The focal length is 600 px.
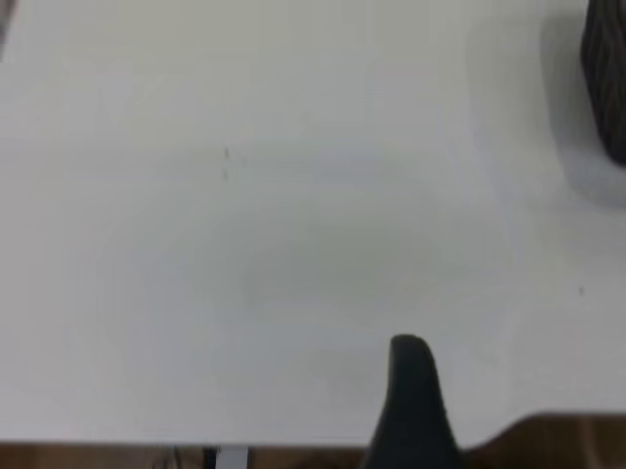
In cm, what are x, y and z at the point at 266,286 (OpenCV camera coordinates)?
(-3.9, 3.3, 43.9)

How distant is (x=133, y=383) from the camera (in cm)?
40.7

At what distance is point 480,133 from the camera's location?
0.500 metres

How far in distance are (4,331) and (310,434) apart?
22.4 centimetres

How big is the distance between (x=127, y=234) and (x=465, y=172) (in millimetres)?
268

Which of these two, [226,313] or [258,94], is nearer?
[226,313]

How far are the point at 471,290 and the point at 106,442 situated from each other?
272 mm

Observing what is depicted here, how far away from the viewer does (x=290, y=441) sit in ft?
1.292

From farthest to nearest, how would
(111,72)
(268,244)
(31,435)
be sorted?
1. (111,72)
2. (268,244)
3. (31,435)

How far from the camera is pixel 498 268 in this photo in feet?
1.477

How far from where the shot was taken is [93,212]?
1.509 ft

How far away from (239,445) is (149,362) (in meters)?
0.084

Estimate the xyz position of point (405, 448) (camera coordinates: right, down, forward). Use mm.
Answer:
(12, 30, 87)

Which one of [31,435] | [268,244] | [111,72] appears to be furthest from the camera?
[111,72]

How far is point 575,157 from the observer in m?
0.492

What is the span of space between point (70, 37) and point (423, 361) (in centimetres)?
51.9

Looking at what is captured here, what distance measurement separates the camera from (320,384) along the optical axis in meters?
0.411

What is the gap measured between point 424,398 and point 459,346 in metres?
0.337

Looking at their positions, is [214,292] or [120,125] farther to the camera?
[120,125]

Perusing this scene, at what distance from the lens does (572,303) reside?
0.440 m

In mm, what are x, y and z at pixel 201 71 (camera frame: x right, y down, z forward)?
(-102, -147, 518)

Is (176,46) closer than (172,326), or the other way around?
(172,326)

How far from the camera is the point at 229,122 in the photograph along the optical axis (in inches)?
19.60
